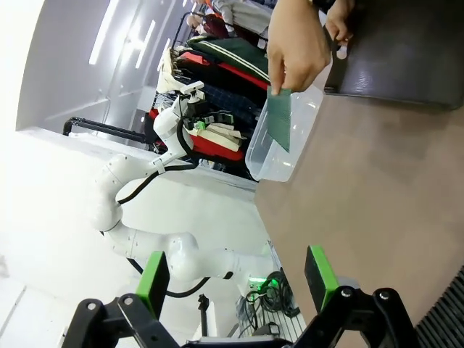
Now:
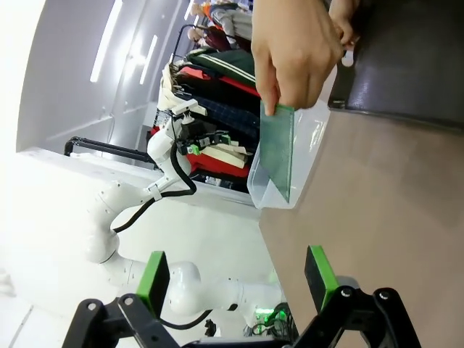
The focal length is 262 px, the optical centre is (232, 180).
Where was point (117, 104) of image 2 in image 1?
[113, 87]
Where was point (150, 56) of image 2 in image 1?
[147, 41]
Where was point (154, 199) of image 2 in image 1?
[158, 172]
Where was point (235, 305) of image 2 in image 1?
[231, 273]
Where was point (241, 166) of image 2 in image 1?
[236, 149]
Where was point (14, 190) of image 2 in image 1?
[12, 169]
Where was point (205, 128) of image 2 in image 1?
[209, 108]
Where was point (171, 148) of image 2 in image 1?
[177, 124]
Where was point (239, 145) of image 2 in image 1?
[234, 129]
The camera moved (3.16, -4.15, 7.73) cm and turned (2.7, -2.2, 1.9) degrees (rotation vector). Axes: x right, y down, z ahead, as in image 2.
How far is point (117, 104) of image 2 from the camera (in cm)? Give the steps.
In image 1: (113, 87)
Lens distortion: too large to triangulate
Depth: about 392.9 cm
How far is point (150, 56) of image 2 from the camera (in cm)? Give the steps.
In image 1: (147, 41)
Lens distortion: too large to triangulate
Depth: about 475.7 cm
